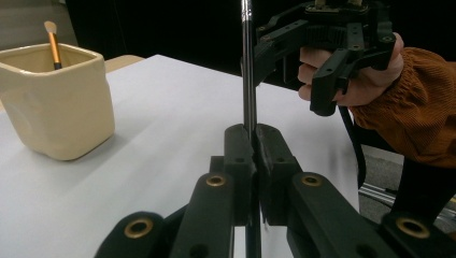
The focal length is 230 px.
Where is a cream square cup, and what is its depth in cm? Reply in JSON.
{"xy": [57, 103], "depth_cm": 22.7}
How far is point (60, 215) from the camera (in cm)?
21.6
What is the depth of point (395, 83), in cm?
27.7
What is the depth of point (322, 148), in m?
0.361
